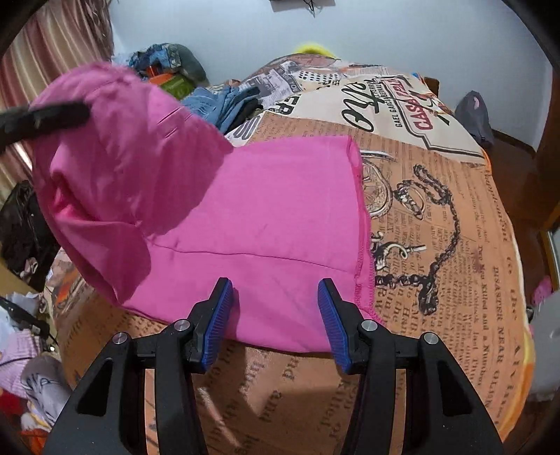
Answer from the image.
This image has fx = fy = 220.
Tell which is farther away: pixel (396, 314) or pixel (432, 112). pixel (432, 112)
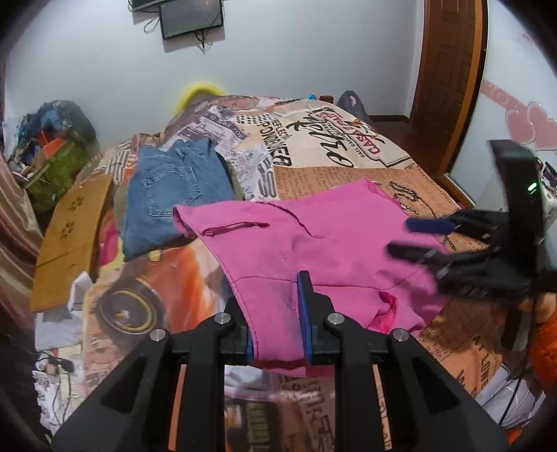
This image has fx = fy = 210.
Tell which is farther away: pixel (125, 167) or pixel (156, 99). pixel (156, 99)
